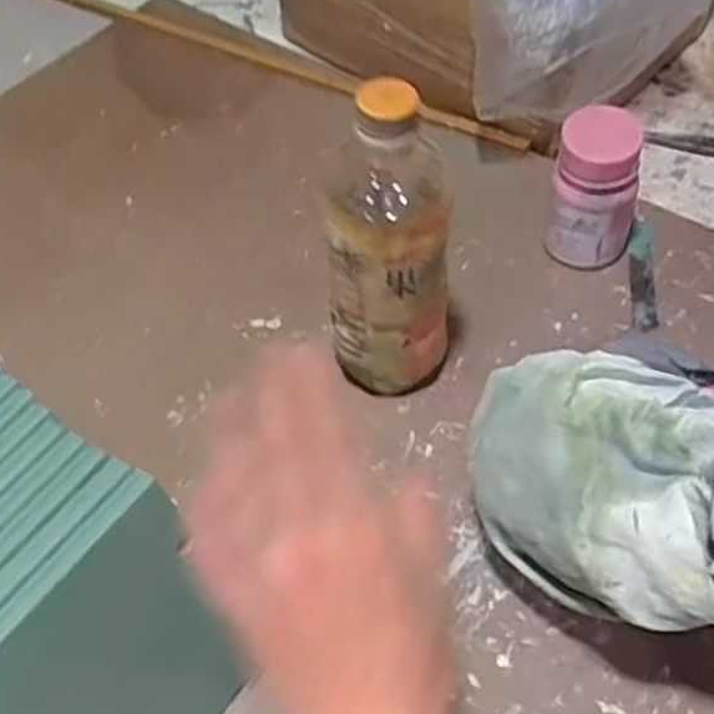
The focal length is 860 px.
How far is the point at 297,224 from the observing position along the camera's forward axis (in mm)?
660

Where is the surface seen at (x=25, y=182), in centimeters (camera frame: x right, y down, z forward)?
(-26.7, -14.1, 70.1)

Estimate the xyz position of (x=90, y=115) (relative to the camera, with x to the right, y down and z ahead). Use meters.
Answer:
(-0.231, -0.209, 0.751)

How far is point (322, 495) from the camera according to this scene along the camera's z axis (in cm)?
30.6

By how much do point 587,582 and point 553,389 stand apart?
90 mm

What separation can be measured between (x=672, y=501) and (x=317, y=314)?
307 mm

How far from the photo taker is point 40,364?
0.593 meters

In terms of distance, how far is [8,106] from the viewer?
0.768 metres

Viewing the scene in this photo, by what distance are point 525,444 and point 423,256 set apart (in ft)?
0.374

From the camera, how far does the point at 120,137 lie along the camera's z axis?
2.411 feet

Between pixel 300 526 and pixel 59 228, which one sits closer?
pixel 300 526

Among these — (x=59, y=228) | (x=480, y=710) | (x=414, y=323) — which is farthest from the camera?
(x=59, y=228)

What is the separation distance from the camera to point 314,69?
2.482 ft

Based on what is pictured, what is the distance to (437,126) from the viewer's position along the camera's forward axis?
70.0 centimetres

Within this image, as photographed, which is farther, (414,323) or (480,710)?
(414,323)

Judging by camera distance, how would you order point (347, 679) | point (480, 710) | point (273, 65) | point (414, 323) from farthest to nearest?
point (273, 65) > point (414, 323) > point (480, 710) > point (347, 679)

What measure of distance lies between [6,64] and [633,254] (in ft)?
1.949

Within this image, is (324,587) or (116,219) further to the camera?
(116,219)

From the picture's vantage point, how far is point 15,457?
0.386m

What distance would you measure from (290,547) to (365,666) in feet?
0.158

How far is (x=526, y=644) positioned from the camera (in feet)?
1.484

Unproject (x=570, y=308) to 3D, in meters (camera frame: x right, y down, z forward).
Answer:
(0.146, -0.033, 0.589)

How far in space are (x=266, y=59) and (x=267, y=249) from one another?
0.212 meters
